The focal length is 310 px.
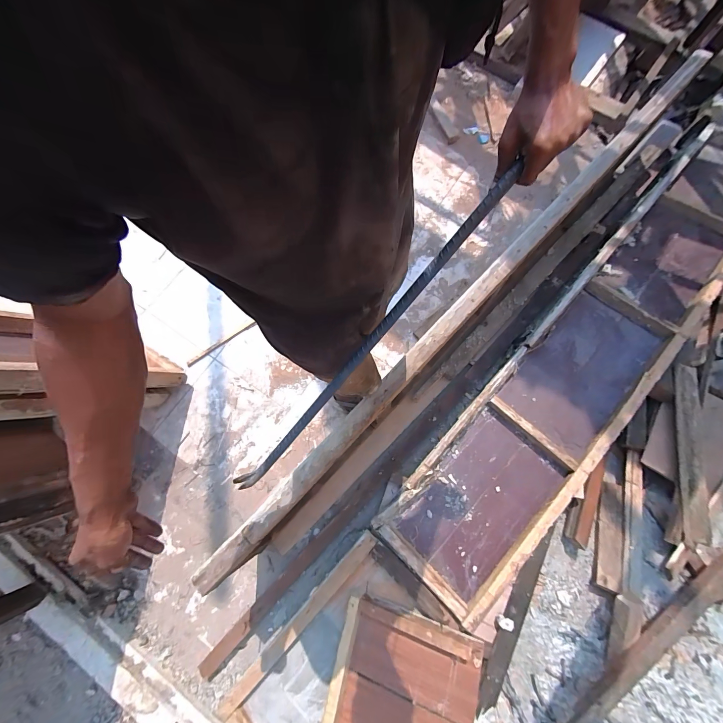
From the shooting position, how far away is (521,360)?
1.171 m

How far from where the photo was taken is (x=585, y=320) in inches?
47.97

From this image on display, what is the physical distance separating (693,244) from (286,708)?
2.206m

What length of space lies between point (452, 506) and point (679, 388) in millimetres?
932

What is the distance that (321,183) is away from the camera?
242 millimetres

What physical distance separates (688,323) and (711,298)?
0.144 metres

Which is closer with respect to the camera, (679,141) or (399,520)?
(399,520)

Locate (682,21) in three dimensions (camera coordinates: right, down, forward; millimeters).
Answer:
(1596, -1692, 1534)

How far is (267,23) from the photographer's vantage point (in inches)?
5.53

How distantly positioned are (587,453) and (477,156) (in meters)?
1.452

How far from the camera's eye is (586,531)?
99.9cm

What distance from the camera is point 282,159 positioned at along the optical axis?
7.75 inches

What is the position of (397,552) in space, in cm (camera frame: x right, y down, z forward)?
(11.5, 61.3, 99.1)

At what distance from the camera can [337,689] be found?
0.886 meters

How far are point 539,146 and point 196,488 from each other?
138.4cm

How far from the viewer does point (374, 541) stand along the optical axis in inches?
39.18

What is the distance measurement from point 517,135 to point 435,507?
102.1 centimetres

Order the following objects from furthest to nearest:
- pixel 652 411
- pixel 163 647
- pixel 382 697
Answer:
pixel 652 411 → pixel 163 647 → pixel 382 697

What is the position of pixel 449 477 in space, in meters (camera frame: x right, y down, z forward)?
(0.305, 0.401, 1.069)

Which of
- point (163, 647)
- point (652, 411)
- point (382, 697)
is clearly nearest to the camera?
point (382, 697)

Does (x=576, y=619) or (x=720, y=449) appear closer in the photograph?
(x=576, y=619)

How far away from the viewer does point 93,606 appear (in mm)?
1010

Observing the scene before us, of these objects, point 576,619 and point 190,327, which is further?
point 190,327
